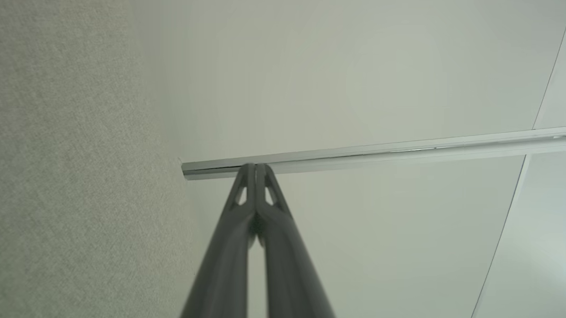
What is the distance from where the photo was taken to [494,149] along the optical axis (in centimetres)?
77.5

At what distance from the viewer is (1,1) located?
0.441 ft

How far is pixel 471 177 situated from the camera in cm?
81.0

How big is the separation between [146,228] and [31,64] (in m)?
0.188

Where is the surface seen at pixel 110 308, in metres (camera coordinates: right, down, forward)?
(-0.146, 0.128, 0.205)

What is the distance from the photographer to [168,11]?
1.860ft

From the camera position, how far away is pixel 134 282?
0.789ft

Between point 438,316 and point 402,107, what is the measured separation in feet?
2.838

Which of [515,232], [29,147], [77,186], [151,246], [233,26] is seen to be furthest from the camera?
[515,232]

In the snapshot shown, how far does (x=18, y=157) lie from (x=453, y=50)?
2.651 ft

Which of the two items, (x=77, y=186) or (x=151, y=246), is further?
(x=151, y=246)

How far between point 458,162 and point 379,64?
390mm

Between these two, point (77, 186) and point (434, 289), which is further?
point (434, 289)

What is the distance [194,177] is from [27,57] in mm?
640

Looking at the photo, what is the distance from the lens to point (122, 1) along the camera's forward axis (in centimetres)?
28.8

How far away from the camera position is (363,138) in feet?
2.424

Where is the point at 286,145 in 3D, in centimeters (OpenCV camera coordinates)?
(1.0, -3.9, 73.7)

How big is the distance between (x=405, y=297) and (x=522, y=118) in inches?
27.82

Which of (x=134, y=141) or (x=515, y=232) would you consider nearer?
(x=134, y=141)

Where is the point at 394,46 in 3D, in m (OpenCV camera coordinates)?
(0.269, -0.272, 0.631)

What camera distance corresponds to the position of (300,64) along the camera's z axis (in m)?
0.639

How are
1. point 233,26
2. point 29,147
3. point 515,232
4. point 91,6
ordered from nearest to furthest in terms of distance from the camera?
1. point 29,147
2. point 91,6
3. point 233,26
4. point 515,232

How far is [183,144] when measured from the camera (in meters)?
0.718
